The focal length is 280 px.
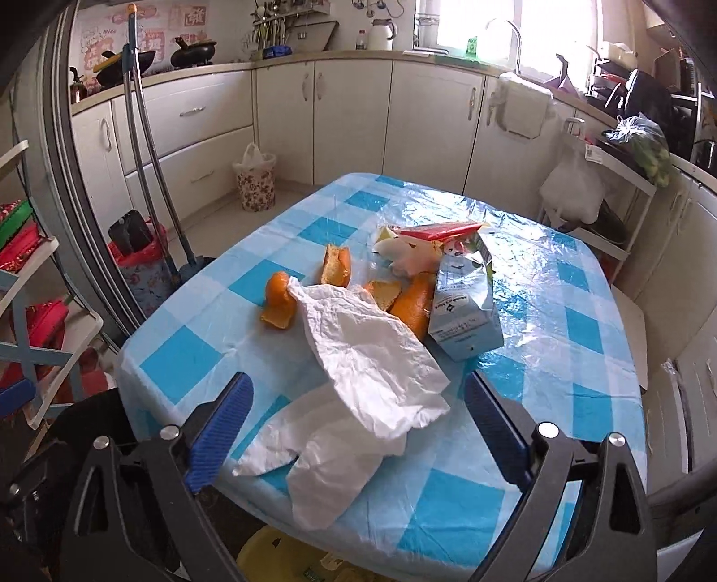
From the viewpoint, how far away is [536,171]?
31.18 inches

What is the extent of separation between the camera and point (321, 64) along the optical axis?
2.818 feet

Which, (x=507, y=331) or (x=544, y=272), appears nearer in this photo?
(x=507, y=331)

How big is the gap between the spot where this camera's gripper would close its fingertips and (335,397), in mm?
46

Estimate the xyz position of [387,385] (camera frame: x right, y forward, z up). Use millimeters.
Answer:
(17, 158, -51)

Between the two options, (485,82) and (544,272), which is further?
(485,82)

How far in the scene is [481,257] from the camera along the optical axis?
23.1cm

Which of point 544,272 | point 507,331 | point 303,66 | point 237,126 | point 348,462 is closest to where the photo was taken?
point 348,462

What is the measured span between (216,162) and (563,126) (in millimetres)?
1466

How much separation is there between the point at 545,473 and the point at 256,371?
0.587ft

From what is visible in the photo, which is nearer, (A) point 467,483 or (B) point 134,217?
(A) point 467,483

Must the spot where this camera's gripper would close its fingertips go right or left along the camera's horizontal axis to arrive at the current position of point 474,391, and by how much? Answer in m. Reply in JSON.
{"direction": "right", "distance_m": 0.044}

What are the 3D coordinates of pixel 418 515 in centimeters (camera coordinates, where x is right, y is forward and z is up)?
(3.3, 11.6, -12.0)

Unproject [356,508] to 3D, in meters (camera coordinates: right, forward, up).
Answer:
(-0.001, 0.119, -0.114)

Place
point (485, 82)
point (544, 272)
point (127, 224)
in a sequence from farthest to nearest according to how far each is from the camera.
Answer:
1. point (485, 82)
2. point (127, 224)
3. point (544, 272)

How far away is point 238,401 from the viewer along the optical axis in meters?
0.094

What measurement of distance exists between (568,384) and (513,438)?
18.1 centimetres

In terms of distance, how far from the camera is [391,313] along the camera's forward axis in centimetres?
21.3

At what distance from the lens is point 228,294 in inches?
9.18

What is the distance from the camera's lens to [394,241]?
0.263 meters

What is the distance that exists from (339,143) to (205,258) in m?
0.771

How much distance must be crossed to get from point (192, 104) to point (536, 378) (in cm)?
137.2

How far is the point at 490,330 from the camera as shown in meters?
0.172

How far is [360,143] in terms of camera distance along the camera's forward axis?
106.8 centimetres

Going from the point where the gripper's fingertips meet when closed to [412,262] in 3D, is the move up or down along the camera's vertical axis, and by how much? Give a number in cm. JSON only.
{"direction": "up", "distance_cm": 7.1}

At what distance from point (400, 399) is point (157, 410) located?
0.558 ft

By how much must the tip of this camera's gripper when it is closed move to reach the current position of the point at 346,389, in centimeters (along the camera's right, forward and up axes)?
(-0.8, 1.6, -1.3)
